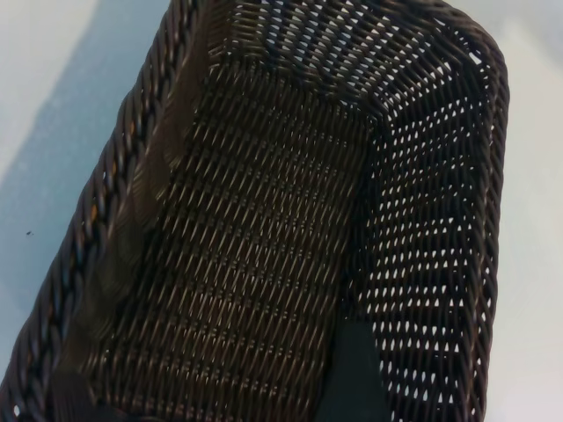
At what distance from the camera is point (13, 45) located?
0.267 metres

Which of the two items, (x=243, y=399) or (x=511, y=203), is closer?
(x=243, y=399)

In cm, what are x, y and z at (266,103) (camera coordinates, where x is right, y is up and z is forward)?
(-1.4, 6.5, 30.5)

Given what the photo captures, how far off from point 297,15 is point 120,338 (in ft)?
0.690

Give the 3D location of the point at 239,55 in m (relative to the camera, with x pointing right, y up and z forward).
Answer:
(-0.032, 0.096, 0.304)

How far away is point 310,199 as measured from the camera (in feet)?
0.991

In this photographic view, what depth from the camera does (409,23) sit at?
10.52 inches

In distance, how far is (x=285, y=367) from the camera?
26.9 cm

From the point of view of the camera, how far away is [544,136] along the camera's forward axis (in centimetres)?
43.3

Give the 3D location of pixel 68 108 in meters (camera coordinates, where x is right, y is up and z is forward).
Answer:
(-0.130, 0.054, 0.273)

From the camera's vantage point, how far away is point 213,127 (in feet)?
0.938

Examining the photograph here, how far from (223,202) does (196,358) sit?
0.090 m

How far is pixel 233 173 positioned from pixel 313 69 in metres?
0.095

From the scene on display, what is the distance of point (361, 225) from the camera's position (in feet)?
1.019

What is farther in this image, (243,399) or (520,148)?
(520,148)

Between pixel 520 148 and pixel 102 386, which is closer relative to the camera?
pixel 102 386

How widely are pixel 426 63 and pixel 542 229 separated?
0.210 meters

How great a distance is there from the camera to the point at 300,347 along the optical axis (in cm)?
27.5

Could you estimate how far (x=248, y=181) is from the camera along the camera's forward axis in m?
0.287

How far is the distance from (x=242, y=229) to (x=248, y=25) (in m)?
0.128

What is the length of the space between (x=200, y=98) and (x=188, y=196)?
6.2 cm
